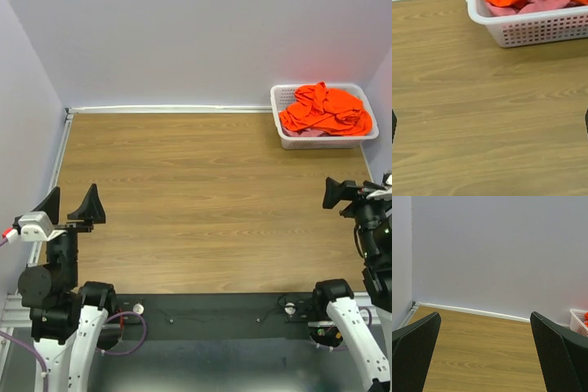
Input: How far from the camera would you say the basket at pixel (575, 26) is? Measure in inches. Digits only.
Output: 21.9
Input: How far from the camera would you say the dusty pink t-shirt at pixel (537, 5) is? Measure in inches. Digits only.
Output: 21.0
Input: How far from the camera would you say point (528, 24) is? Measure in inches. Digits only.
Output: 21.2
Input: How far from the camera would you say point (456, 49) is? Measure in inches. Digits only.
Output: 24.8
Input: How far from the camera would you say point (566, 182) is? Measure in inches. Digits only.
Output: 18.1
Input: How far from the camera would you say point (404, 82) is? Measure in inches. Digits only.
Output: 23.6
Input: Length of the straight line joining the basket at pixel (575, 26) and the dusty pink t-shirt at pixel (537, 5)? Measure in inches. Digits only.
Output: 3.1
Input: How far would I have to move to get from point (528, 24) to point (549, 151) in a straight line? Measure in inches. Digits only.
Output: 8.0
